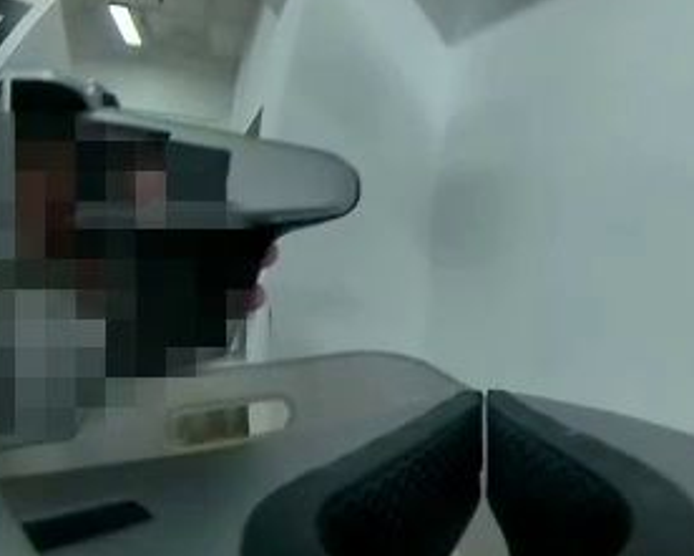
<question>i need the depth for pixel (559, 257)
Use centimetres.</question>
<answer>28.1 cm</answer>
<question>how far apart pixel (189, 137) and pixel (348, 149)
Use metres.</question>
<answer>0.316 m</answer>
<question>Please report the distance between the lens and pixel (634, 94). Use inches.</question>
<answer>7.7 in</answer>
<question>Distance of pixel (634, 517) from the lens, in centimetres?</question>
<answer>4.8 cm</answer>
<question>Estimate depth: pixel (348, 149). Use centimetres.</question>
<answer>42.3 cm</answer>
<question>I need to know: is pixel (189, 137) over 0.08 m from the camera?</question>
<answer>yep</answer>
